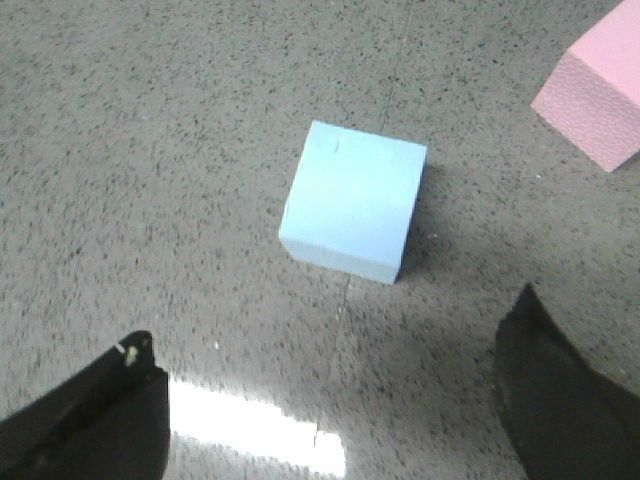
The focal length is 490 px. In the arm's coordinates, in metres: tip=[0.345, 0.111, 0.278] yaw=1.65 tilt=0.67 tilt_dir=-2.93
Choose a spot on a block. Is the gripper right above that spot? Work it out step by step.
Block: at (356, 182)
Where the gripper would land: (360, 375)
Gap right in the picture ≈ 0.005 m
Gap up in the picture ≈ 0.088 m
Picture right, in the arm's axes = (cos(yaw), sin(yaw)) = (cos(1.65), sin(1.65)) = (-0.079, 0.997)
Picture up, in the arm's axes = (-sin(yaw), cos(yaw)) = (-0.997, -0.079)
Move = gap right × picture right + gap up × picture up = 0.005 × (-0.079, 0.997) + 0.088 × (-0.997, -0.079) = (-0.088, -0.002) m
Goal = tip + move = (0.345, 0.111) + (-0.088, -0.002) = (0.257, 0.109) m
Distance to move = √((-0.088)² + (-0.002)²) = 0.088 m
Lined up (within 0.02 m)? 0.088 ≥ 0.02, so no
